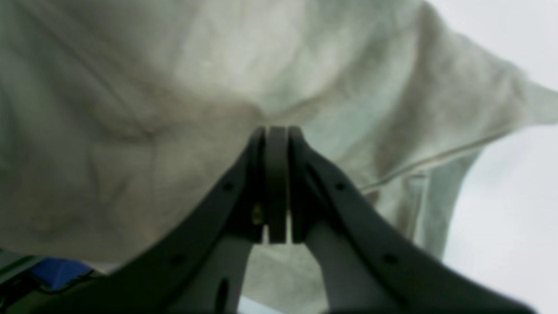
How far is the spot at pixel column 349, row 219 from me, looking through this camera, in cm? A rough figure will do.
7 cm
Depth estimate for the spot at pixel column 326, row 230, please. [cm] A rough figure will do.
8 cm
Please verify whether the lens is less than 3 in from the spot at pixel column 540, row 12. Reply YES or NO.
NO
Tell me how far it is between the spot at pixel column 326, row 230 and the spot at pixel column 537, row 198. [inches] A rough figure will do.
6 in
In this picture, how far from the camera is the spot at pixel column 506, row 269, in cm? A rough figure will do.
15 cm
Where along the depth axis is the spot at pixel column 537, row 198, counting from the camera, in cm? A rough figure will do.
15 cm
